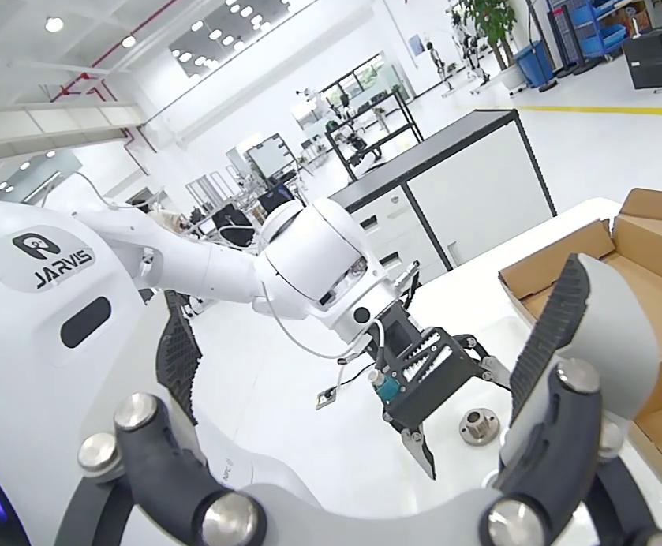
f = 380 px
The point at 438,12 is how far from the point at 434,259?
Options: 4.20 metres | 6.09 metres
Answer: 6.09 metres
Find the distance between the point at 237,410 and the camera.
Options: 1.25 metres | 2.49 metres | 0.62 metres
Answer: 2.49 metres
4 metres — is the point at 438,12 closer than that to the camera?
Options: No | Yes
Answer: No
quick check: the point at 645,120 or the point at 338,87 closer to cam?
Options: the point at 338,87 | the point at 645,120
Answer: the point at 645,120
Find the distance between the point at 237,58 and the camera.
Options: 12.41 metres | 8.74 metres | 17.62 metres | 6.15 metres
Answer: 6.15 metres
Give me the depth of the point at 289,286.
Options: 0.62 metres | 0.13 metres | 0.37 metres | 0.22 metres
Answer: 0.37 metres
